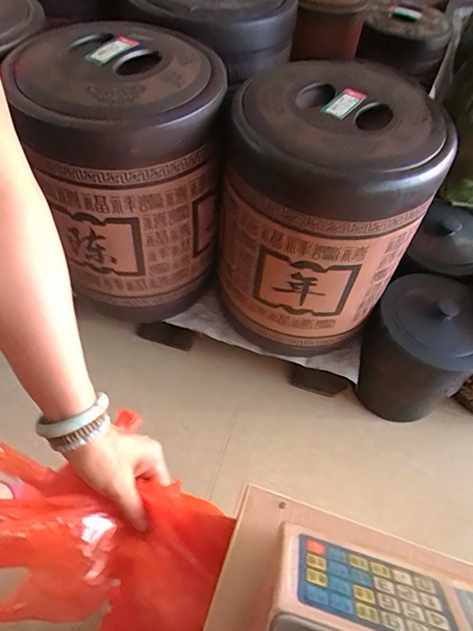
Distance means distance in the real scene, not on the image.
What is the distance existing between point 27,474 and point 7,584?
0.106 metres

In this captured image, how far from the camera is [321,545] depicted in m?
0.351

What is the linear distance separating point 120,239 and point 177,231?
107 mm

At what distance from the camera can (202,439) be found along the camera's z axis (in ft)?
3.425

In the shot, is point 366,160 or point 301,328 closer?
point 366,160

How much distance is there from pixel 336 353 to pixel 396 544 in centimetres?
69.6

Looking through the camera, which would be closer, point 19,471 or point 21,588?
point 21,588

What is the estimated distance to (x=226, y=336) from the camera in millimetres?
1065

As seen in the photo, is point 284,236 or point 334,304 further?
point 334,304

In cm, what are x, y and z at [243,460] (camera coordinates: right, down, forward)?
(1.6, 34.0, 103.0)

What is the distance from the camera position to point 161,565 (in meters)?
0.393

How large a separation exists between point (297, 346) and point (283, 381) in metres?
0.175

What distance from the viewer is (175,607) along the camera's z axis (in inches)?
14.44

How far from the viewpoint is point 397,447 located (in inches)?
43.68

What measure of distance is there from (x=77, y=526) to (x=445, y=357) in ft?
2.534

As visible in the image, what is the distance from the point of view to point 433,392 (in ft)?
3.292

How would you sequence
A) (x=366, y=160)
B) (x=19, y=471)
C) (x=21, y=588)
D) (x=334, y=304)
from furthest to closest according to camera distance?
(x=334, y=304) → (x=366, y=160) → (x=19, y=471) → (x=21, y=588)

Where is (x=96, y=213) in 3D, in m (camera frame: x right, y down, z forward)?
(-0.243, -0.177, 0.764)

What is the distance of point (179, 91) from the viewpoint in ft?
2.316

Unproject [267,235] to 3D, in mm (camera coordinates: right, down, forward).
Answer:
(53, -139, 767)

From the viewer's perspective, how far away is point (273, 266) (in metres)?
0.809

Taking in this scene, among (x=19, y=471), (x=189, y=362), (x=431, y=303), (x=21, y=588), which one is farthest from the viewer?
(x=189, y=362)

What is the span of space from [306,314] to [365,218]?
261 millimetres
